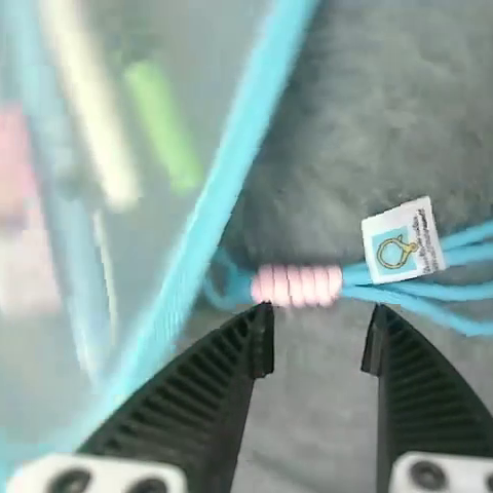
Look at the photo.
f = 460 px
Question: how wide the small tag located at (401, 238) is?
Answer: 3.0 centimeters

